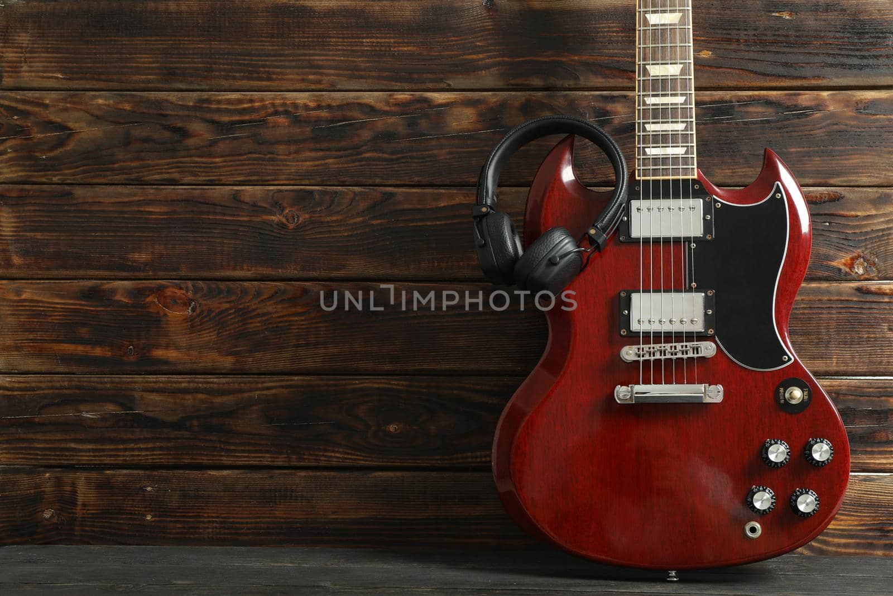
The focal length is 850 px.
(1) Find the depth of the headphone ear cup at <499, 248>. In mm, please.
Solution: 791 mm
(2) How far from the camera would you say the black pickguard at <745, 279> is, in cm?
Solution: 81.4 cm
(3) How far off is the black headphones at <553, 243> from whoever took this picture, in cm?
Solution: 78.0 cm
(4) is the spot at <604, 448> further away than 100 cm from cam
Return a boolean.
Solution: false
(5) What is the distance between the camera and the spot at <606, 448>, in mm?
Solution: 801 mm
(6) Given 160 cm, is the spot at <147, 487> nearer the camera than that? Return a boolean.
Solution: true
